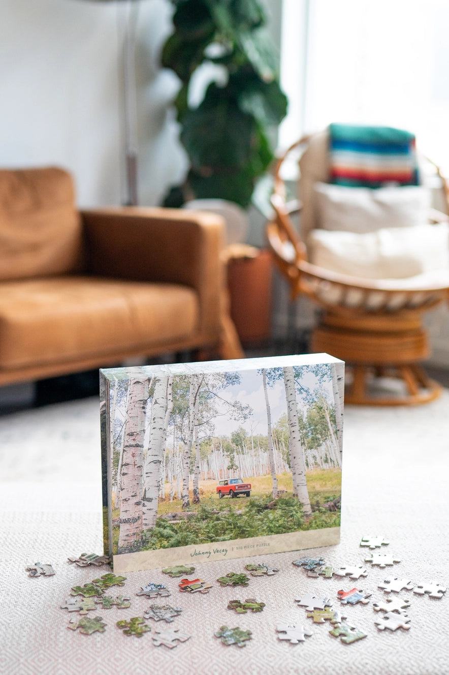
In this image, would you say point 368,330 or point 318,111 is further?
point 318,111

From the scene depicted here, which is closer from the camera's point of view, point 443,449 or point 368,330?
point 443,449

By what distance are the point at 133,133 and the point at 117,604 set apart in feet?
9.63

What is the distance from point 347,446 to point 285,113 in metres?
1.88

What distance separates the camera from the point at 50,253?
10.1 ft

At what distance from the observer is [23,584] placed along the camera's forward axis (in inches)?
42.6

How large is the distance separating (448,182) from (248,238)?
4.75 ft

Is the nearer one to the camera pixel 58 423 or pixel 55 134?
pixel 58 423

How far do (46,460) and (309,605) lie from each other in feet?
4.70

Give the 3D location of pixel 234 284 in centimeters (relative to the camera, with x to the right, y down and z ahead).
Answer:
(5, -28, 383)

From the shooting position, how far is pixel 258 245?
170 inches

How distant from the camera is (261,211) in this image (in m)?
3.79

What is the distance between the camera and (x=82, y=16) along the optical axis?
11.8 feet

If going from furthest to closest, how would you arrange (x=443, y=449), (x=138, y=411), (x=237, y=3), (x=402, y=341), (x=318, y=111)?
1. (x=318, y=111)
2. (x=237, y=3)
3. (x=402, y=341)
4. (x=443, y=449)
5. (x=138, y=411)

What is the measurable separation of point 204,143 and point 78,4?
2.97 ft

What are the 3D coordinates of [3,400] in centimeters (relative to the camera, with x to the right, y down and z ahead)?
(-88, 25, 292)

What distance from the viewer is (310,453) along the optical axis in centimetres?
114

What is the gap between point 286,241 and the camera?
3211 mm

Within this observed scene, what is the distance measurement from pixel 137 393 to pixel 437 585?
20.6 inches

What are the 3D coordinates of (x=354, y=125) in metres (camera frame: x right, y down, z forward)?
(0.57, -0.93, 3.22)

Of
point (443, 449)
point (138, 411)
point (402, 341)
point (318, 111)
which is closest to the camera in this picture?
point (138, 411)

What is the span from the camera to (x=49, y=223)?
3.05 metres

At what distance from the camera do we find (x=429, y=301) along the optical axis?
2.88 meters
